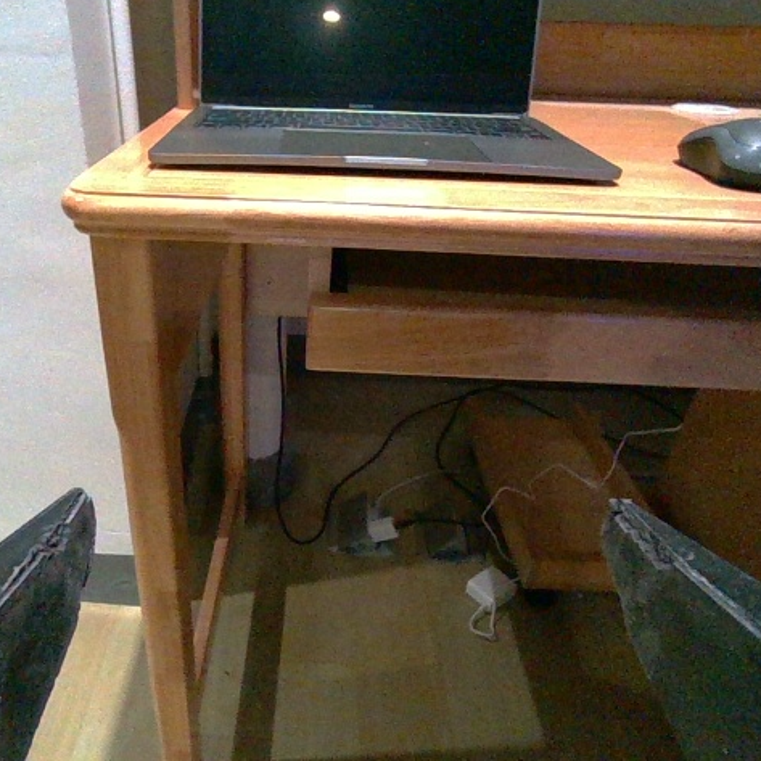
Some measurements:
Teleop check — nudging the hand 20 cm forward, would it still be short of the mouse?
Yep
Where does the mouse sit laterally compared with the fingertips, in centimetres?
right by 27.6
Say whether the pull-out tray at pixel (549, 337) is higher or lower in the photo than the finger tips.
Higher
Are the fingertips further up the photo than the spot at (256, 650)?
Yep
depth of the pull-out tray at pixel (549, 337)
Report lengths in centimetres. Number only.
39.2
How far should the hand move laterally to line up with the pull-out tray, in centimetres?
right by 15.1
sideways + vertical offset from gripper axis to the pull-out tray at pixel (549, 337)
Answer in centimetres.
right by 15.1, down by 10.2
